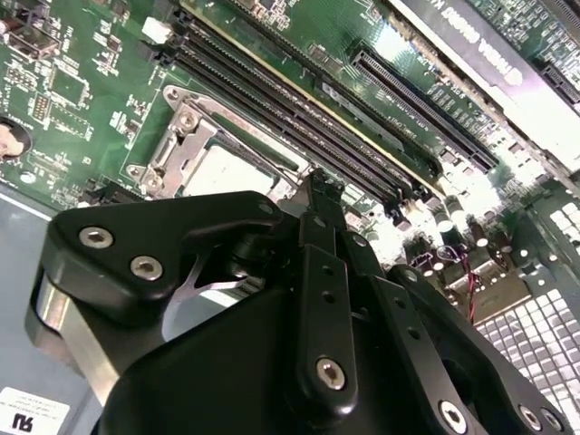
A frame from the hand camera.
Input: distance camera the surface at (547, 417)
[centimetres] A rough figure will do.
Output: around 8 cm
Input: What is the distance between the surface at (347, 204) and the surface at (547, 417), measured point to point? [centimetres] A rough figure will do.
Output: around 14 cm
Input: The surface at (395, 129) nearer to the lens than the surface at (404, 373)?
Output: no
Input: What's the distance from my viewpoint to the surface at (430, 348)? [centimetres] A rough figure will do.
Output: around 8 cm
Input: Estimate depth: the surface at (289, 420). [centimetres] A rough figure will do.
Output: around 6 cm
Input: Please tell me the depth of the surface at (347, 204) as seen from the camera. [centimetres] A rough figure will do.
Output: around 21 cm
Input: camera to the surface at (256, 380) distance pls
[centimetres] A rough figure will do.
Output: around 6 cm
